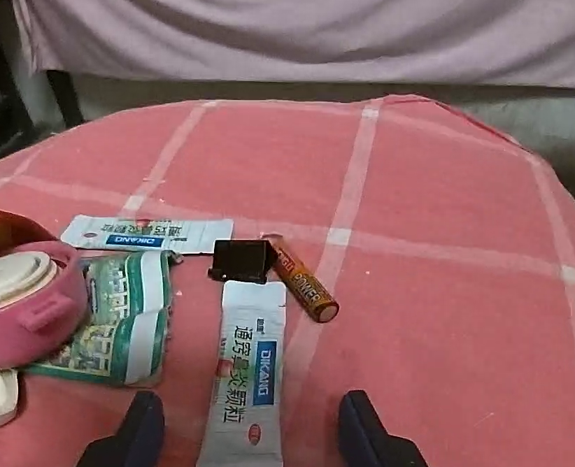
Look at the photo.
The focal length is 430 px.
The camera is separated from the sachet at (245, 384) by twelve centimetres.
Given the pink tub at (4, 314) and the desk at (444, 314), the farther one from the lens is the desk.
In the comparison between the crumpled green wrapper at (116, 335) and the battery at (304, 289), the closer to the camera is the crumpled green wrapper.
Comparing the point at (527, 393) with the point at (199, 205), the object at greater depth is the point at (199, 205).
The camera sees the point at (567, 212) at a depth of nineteen centimetres.
